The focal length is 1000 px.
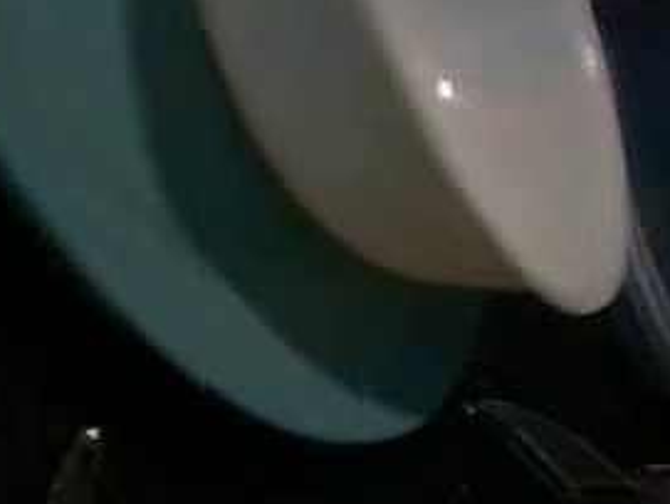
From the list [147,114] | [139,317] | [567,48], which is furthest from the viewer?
[567,48]

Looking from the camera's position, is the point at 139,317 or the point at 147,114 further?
the point at 147,114

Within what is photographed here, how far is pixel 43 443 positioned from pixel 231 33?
0.077 metres

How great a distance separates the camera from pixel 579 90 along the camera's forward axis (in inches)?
10.27

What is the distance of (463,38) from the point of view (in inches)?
10.39

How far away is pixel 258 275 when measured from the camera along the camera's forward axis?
0.177m

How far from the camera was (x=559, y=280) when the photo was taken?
0.202m

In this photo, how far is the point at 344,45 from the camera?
0.154 meters

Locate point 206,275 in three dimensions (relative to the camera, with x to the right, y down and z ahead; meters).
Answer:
(-0.020, 0.004, 0.158)

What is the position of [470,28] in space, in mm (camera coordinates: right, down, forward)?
(34, -57, 264)

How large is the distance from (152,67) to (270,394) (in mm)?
65

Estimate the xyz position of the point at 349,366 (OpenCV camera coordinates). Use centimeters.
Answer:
(0.2, 2.1, 18.7)

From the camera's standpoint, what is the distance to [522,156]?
0.256m

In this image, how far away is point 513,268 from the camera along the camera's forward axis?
0.597 ft

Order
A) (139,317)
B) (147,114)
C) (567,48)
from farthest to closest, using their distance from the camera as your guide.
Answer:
1. (567,48)
2. (147,114)
3. (139,317)

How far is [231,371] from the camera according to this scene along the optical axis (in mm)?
143

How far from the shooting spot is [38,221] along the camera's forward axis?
11.4 cm

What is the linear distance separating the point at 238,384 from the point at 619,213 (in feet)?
0.438

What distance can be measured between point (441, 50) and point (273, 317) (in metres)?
0.117

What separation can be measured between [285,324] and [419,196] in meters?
0.032

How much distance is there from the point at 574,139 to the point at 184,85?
0.112 meters

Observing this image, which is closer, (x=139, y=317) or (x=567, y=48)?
(x=139, y=317)
